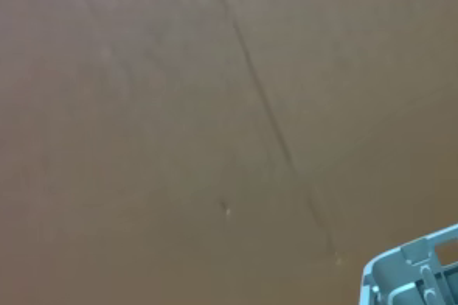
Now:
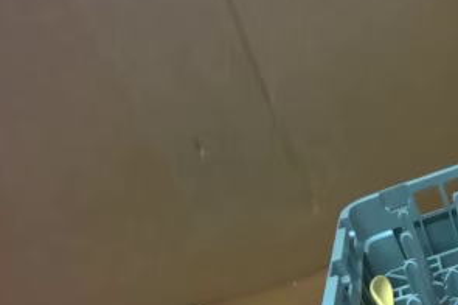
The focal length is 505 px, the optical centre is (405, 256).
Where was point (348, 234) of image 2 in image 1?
[372, 290]
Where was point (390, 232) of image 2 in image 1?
[412, 285]
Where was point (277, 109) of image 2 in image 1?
[298, 169]
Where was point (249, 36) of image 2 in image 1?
[271, 103]
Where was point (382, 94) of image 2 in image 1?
[399, 150]
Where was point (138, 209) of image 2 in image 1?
[168, 268]
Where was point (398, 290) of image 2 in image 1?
out of view
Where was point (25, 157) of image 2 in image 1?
[62, 223]
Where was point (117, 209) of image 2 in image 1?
[147, 268]
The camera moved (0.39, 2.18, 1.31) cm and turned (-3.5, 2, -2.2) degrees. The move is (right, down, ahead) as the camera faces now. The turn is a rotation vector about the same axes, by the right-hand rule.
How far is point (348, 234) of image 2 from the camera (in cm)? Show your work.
In image 1: (372, 290)
Lens distortion: small
Without the rotation = (372, 290) rotated by (3.5, -2, 2.2) degrees = (354, 258)
Shift in y = 258 - 234 = 24 px
Pixels from centre = 258 - 256 = 2 px
Depth = (focal length * move down - pixels from centre * move ahead) / shift = (505 * 2.18 - 2 * 1.31) / 24 = (1100.9 - 2.62) / 24 = 1098.28 / 24 = 45.8 cm
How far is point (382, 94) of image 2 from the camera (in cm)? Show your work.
In image 1: (399, 150)
Lens distortion: small
Without the rotation = (399, 150) rotated by (3.5, -2, 2.2) degrees = (386, 117)
Shift in y = 117 - 94 = 23 px
Pixels from centre = 117 - 256 = -139 px
Depth = (focal length * move down - pixels from centre * move ahead) / shift = (505 * 2.18 - (-139) * 1.31) / 23 = (1100.9 - (-182.09)) / 23 = 1282.99 / 23 = 55.8 cm
